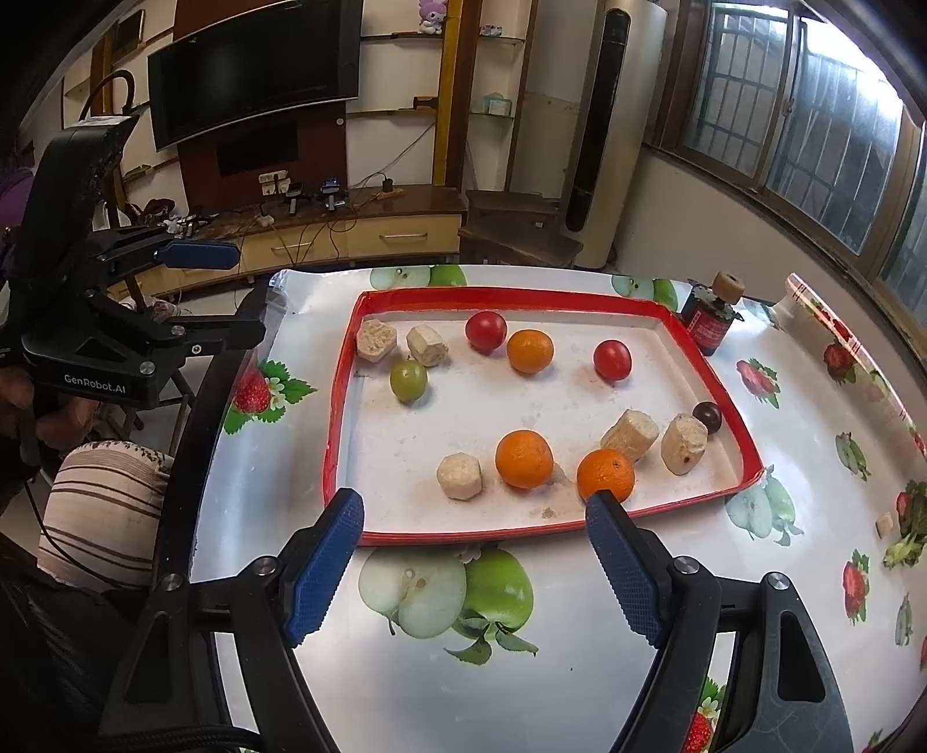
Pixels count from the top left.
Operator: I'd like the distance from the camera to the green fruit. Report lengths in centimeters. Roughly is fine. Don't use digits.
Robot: twenty-three centimetres
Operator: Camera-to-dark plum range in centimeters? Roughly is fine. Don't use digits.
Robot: twenty-four centimetres
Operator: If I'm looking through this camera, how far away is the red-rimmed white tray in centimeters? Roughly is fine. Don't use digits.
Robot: twenty-three centimetres
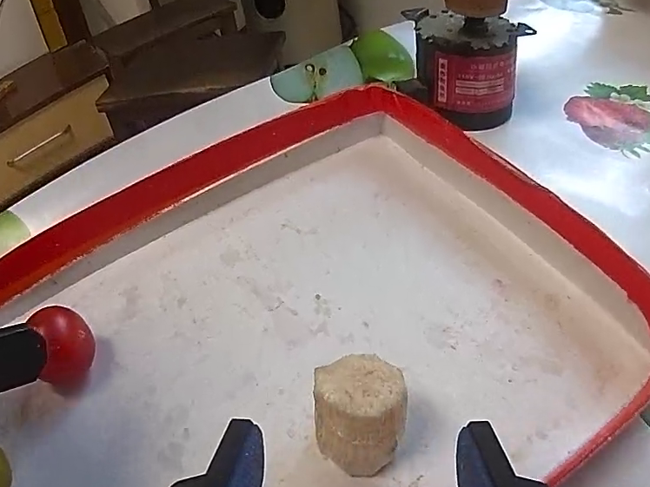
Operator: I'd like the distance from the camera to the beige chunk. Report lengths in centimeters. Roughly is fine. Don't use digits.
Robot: fifteen centimetres
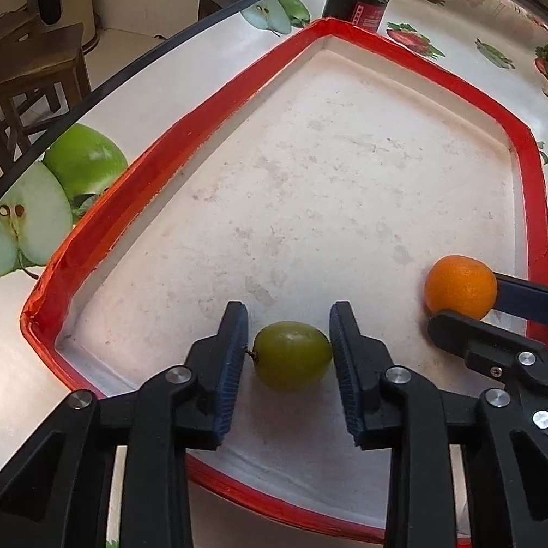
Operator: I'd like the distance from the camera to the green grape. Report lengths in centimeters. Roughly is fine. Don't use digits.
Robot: ten centimetres
